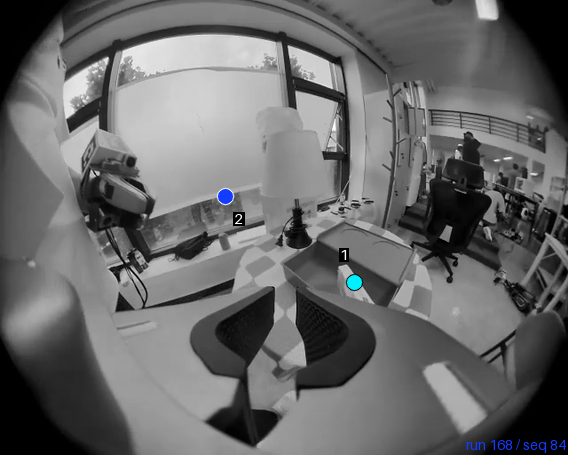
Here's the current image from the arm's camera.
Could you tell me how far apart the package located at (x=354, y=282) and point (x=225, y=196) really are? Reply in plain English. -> Going straight from the package located at (x=354, y=282) to point (x=225, y=196) covers 131.8 centimeters.
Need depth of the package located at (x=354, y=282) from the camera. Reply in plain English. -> In camera coordinates, the package located at (x=354, y=282) has a depth of 22.0 centimeters.
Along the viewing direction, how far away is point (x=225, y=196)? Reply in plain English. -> Relative to the camera, point (x=225, y=196) sits at a depth of 125.6 centimeters.
